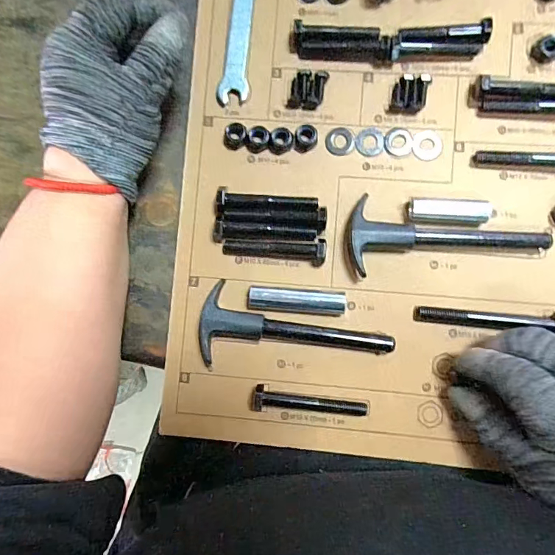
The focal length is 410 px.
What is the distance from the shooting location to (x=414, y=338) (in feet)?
0.93

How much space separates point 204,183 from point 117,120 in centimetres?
7.5

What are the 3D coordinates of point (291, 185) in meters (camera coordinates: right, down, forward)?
(0.010, -0.066, 0.294)

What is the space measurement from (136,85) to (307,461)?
25.8 cm

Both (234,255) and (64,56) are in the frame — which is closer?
(64,56)

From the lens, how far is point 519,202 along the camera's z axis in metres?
0.28

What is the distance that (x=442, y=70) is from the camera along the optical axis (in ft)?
0.95

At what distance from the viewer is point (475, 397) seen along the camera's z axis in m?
0.25

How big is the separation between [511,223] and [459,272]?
0.05 metres

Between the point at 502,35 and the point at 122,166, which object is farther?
the point at 502,35

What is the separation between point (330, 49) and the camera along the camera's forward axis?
0.29 metres

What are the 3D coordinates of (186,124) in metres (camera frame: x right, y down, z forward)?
(-0.067, -0.112, 0.302)

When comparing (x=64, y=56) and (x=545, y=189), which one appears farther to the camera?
(x=545, y=189)

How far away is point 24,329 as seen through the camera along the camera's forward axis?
0.23 meters

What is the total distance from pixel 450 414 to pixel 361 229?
0.454 ft

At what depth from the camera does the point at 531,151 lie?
0.925 feet

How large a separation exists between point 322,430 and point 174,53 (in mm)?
259

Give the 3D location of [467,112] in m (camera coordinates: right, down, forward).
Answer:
(0.132, -0.115, 0.287)

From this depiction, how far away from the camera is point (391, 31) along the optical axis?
0.29 meters

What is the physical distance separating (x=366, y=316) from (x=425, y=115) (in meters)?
0.15

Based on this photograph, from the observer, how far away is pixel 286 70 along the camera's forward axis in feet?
0.98
